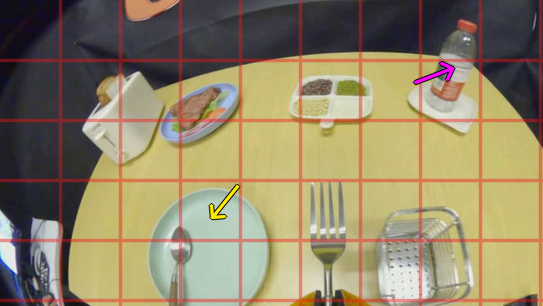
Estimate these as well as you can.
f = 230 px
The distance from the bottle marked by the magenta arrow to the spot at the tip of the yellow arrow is 47.7 centimetres.
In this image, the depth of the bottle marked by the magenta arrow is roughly 28.4 centimetres.
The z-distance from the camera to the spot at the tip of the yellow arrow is 33.0 centimetres.
